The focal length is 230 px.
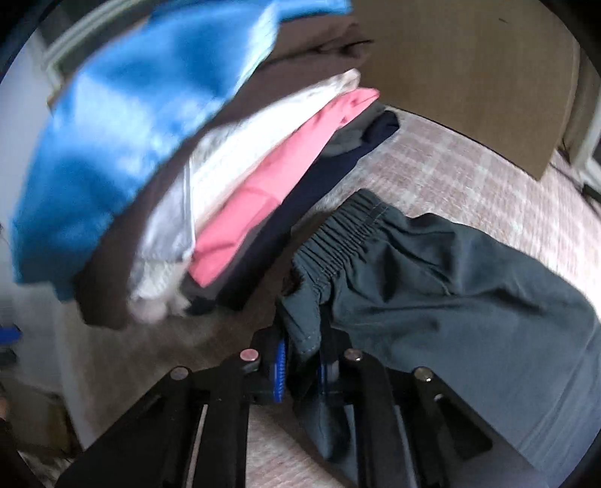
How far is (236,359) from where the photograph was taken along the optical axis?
0.248 feet

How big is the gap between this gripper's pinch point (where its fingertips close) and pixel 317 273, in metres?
0.03

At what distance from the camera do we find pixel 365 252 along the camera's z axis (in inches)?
5.64

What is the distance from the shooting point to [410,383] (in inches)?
2.51

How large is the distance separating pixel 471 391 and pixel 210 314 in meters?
0.20

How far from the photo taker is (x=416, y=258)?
0.458ft

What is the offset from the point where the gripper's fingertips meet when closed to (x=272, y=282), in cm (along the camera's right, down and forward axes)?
(-2.1, -1.3, 4.4)

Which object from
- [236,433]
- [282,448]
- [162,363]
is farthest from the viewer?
[162,363]

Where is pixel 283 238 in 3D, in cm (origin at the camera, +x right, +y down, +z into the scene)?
(-1.2, -0.9, 17.5)

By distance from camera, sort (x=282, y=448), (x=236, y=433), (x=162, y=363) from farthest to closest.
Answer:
1. (x=162, y=363)
2. (x=282, y=448)
3. (x=236, y=433)

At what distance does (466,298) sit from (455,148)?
0.521ft

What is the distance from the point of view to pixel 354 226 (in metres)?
0.14

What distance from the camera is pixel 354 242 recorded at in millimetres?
142

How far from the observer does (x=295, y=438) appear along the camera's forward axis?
0.11 meters

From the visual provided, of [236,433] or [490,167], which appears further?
[490,167]

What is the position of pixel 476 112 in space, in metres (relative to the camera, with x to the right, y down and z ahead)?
(0.192, -0.151, 0.162)

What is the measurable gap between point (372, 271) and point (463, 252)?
6.9cm

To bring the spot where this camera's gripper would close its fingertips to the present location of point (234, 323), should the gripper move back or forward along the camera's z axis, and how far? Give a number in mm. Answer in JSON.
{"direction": "forward", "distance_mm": 35}

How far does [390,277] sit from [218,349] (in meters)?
0.13

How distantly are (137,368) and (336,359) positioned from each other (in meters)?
0.21

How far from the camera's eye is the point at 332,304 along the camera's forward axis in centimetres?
13.4

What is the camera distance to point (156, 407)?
0.166ft

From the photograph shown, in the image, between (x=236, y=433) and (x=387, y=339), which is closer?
(x=236, y=433)

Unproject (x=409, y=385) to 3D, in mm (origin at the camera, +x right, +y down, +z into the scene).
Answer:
(38, 46, 63)

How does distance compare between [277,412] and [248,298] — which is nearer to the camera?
[277,412]

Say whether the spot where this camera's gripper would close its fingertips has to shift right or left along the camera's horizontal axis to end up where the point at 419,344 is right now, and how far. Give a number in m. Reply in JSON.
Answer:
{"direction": "right", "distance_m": 0.071}

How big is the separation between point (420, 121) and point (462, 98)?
2.48 inches
